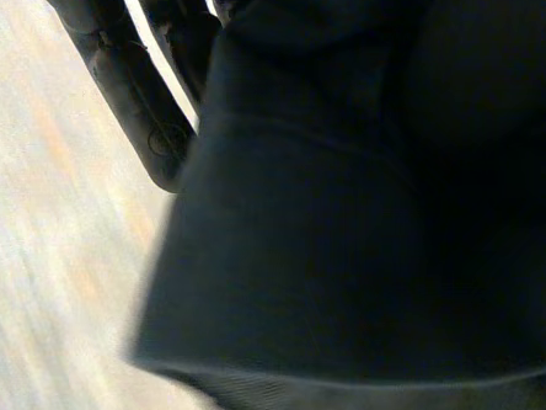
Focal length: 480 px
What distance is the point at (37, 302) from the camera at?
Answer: Approx. 0.631 metres.
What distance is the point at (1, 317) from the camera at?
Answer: Approx. 0.640 metres.
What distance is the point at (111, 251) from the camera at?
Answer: Approx. 0.617 metres.
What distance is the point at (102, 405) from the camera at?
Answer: Approx. 0.624 metres.
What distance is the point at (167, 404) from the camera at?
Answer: Approx. 0.616 metres.
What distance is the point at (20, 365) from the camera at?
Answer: Approx. 0.636 metres.
